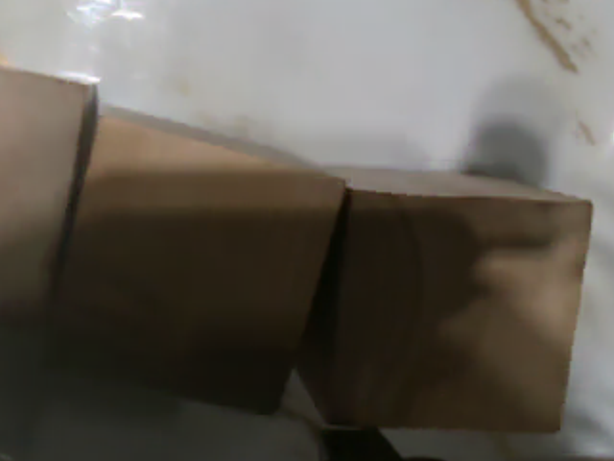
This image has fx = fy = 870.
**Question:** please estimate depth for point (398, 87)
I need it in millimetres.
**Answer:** 259

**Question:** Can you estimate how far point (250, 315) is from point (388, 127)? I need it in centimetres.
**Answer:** 8.6

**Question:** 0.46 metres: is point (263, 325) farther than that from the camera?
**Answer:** No

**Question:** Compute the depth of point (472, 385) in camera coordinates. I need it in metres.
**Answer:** 0.211

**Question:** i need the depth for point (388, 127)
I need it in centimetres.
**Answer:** 26.0

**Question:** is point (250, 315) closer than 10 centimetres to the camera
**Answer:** No

